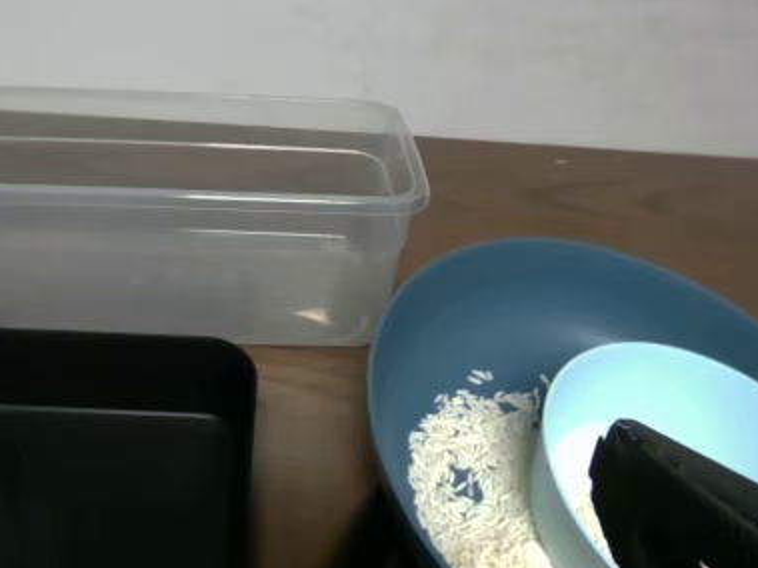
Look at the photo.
Which lateral direction should the end effector move to get clear of the black tray at (111, 417)? right
In the wrist camera image, does the black tray at (111, 417) need to be moved right or left to be at the blue bowl at (523, 301)? right
Which direction in the image, down or up, should the black tray at (111, 417) be moved toward the blue bowl at (523, 301)? up
Along the gripper's pointing axis, does a displacement of 5 inches bring the fingertips beyond the plane level with the black tray at (111, 417)? no
